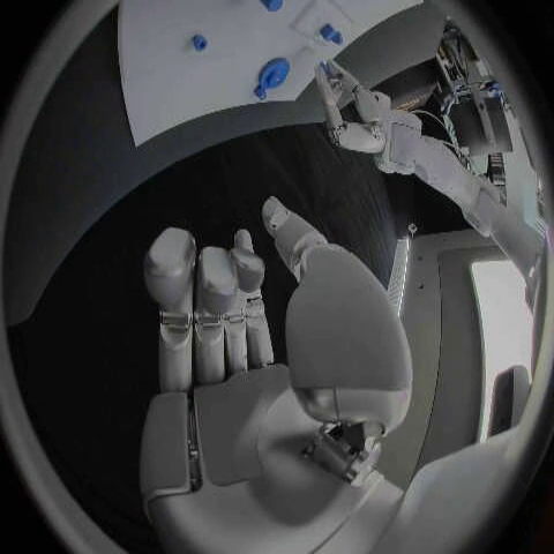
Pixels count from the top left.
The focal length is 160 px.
Prompt: I want to know how far the spot at pixel 221,118 is from the camera. Reply in plain English.
Response: The spot at pixel 221,118 sits about 24.8 cm away.

Prompt: Which of the spot at pixel 163,127 or the spot at pixel 294,109 is the shorter distance from the camera? Reply in plain English.
Response: That would be the spot at pixel 163,127.

Prompt: Camera-to-spot at pixel 224,105 range? Reply in plain English.
Response: Looks like 21.8 cm.

Prompt: ok so the spot at pixel 327,149 and the spot at pixel 165,158, which one is further away from the camera in this shot
Reply in plain English.
Response: The spot at pixel 327,149.

Prompt: How far apart are the spot at pixel 327,149 and the spot at pixel 165,158 in real space, point to point? Reply in plain English.
Response: ~128.9 cm

